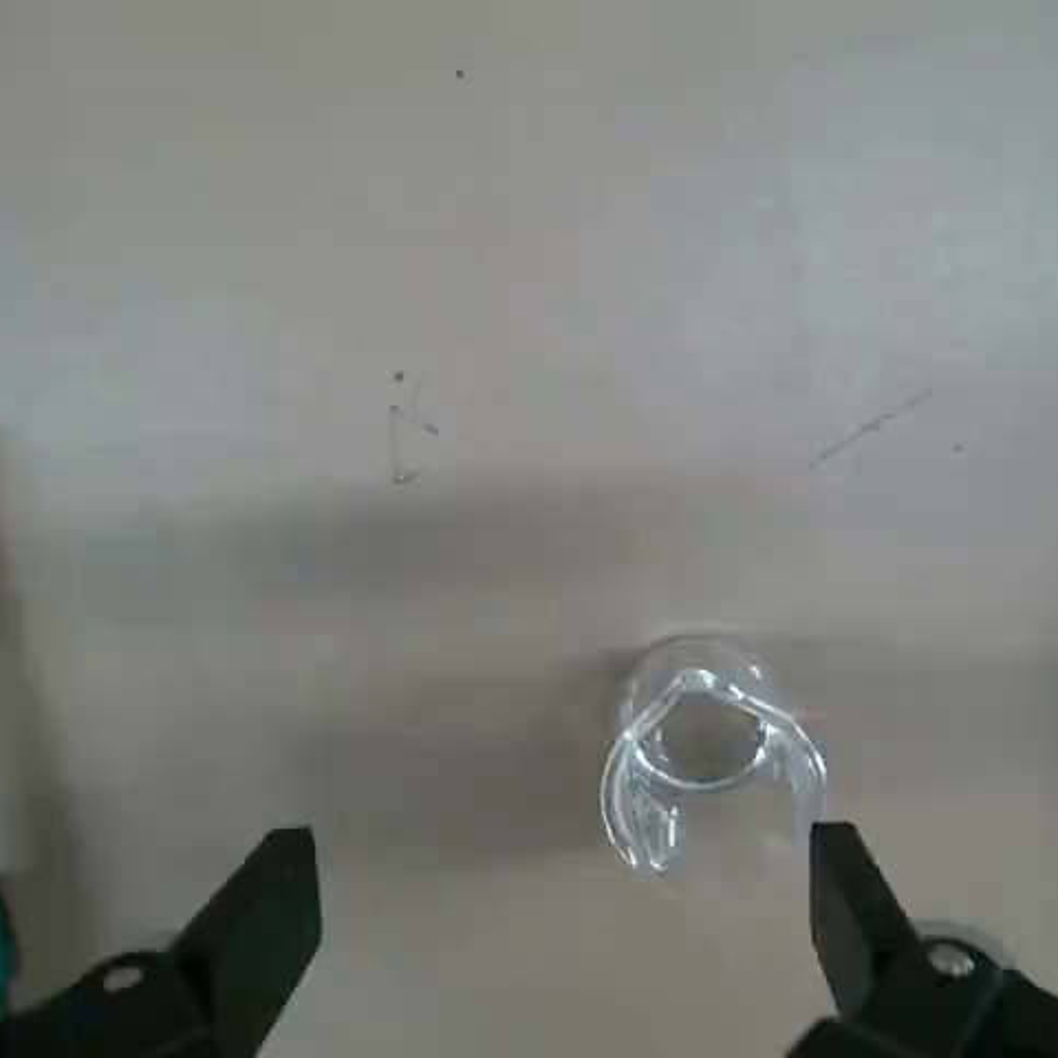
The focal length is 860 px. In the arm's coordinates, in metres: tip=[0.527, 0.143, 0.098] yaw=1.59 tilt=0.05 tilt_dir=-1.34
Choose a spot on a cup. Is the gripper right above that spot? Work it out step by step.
Cup: at (697, 748)
Spot straight below the gripper: (604, 678)
Gap right in the picture ≈ 0.028 m
Gap up in the picture ≈ -0.022 m
Picture right, in the arm's axes = (cos(yaw), sin(yaw)) = (cos(1.59), sin(1.59)) = (-0.019, 1.000)
Picture up, in the arm's axes = (-sin(yaw), cos(yaw)) = (-1.000, -0.019)
Move = gap right × picture right + gap up × picture up = 0.028 × (-0.019, 1.000) + (-0.022) × (-1.000, -0.019) = (0.021, 0.028) m
Target = tip + move = (0.527, 0.143) + (0.021, 0.028) = (0.548, 0.171) m
Distance to move = √(0.021² + 0.028²) = 0.035 m
Lined up (within 0.02 m)? 0.035 ≥ 0.02, so no
